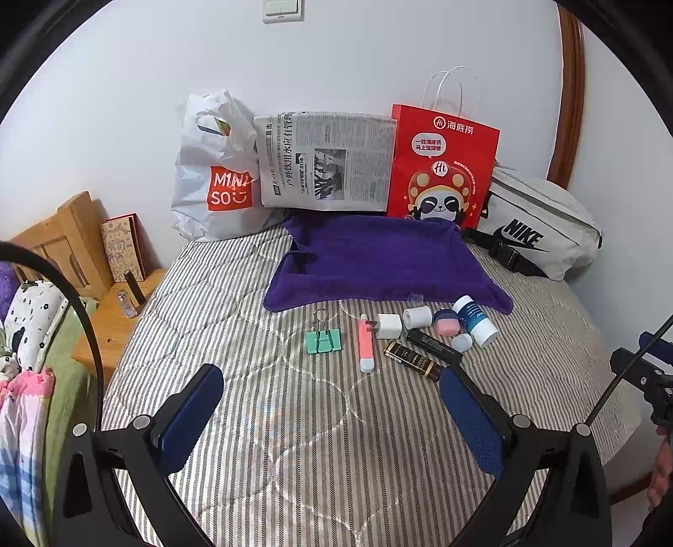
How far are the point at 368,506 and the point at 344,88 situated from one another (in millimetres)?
679

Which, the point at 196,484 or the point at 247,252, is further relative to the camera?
the point at 247,252

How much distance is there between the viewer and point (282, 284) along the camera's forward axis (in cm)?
35.8

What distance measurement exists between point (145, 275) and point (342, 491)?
0.815 metres

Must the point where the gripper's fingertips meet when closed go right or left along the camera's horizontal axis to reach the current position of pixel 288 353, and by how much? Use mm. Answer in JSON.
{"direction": "left", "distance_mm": 53}

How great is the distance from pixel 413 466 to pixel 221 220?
495 millimetres

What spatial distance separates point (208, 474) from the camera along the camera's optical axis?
0.607 feet

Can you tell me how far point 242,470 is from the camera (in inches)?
7.69

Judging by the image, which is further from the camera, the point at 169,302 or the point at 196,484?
the point at 169,302

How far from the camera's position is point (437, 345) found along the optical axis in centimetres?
30.7

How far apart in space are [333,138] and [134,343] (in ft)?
1.603

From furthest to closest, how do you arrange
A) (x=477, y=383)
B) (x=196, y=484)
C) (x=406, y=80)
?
(x=406, y=80)
(x=477, y=383)
(x=196, y=484)

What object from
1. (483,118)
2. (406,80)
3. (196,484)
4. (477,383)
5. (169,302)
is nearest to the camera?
(196,484)

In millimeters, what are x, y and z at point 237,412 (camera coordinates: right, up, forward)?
(-101, -130, 242)

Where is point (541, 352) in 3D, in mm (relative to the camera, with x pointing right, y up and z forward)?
(335, -97, 302)

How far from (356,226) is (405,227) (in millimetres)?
106

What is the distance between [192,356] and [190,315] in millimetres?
76

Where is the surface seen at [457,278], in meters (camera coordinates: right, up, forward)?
(0.226, 0.024, 0.425)

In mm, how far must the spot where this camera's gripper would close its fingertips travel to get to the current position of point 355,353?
187

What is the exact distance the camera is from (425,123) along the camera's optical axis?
39.5 cm

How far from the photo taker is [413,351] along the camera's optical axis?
0.989 ft

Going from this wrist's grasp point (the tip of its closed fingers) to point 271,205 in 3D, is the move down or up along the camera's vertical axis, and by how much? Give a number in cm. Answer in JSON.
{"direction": "up", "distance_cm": 17.8}

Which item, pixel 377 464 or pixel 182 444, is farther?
pixel 377 464

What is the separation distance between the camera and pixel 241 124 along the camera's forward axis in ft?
1.098

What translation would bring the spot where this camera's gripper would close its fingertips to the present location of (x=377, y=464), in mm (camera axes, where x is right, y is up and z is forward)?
(45, -132, 76)

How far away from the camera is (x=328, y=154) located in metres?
0.447

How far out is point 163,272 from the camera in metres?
0.710
